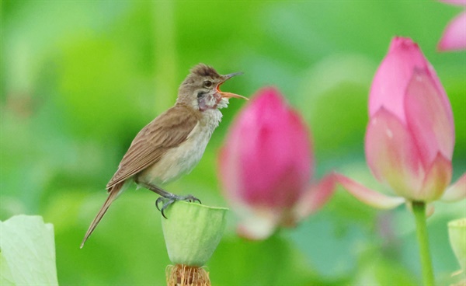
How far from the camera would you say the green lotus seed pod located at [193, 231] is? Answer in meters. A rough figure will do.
0.87 meters
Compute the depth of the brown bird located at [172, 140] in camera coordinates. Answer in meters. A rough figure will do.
1.09 meters
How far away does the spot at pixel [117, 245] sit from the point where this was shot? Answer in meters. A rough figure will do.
1.32 meters
